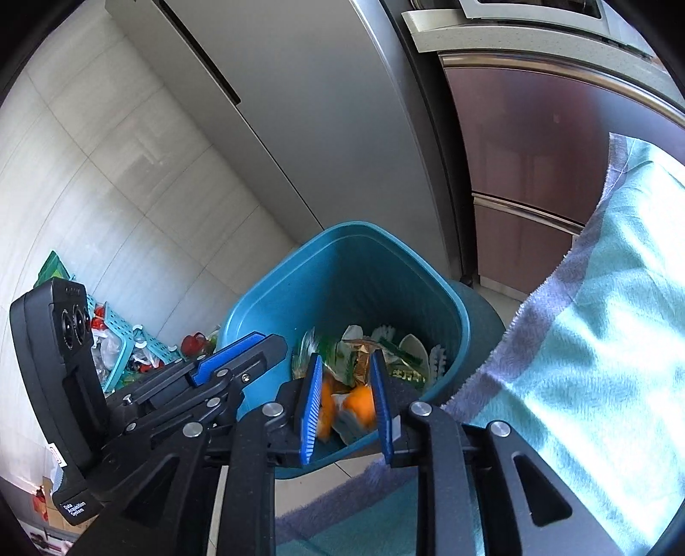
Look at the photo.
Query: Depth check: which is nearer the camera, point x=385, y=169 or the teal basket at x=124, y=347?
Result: Point x=385, y=169
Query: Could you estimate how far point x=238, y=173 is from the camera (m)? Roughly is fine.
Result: About 0.98 m
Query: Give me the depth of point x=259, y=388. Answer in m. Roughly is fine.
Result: About 0.24 m
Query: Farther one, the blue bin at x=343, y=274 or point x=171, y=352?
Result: Point x=171, y=352
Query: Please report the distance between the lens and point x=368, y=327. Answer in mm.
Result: About 347 mm
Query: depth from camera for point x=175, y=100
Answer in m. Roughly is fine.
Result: About 0.66 m
